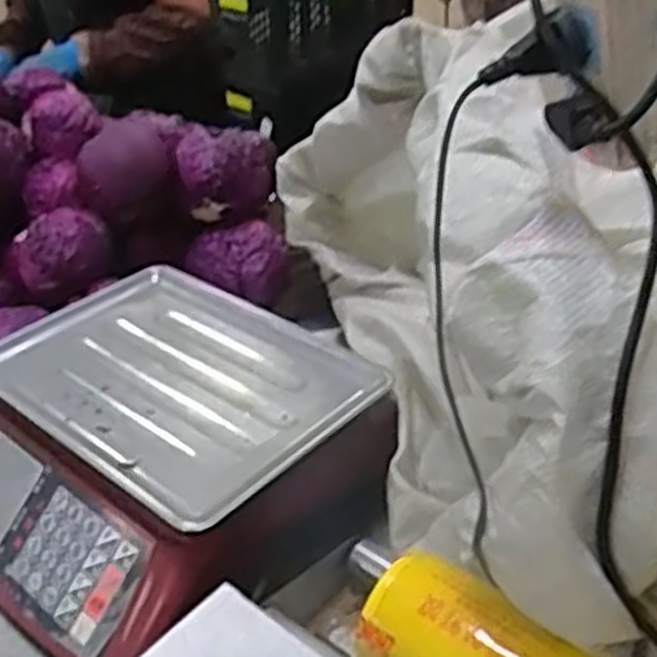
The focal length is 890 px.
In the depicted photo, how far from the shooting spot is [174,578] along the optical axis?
2.163ft

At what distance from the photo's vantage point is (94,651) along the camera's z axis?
2.138 feet

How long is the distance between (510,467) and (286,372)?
34.6cm

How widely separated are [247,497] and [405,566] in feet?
0.418

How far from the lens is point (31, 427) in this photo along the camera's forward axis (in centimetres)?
74.3

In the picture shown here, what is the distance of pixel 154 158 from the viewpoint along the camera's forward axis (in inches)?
42.38

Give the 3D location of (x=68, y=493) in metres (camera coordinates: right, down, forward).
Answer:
(-0.208, 0.132, 0.707)

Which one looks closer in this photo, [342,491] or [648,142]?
[648,142]

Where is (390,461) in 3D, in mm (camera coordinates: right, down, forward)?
(52, 111, 748)

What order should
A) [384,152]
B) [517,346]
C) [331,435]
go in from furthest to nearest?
[384,152] → [331,435] → [517,346]

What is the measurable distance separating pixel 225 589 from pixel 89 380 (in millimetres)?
281

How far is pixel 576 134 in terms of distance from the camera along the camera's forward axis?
47.1cm

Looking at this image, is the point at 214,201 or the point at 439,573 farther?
the point at 214,201

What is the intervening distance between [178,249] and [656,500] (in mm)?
712

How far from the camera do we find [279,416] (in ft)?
2.447

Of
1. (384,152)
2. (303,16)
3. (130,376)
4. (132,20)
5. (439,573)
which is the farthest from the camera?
(303,16)

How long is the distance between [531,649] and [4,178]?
0.823 m

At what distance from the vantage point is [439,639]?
0.561 m

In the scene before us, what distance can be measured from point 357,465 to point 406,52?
0.389 m

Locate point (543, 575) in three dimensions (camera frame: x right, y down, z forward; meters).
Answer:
(0.116, 0.134, 0.492)

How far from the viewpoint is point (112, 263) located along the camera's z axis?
1.016 metres

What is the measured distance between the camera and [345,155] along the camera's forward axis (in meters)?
0.959
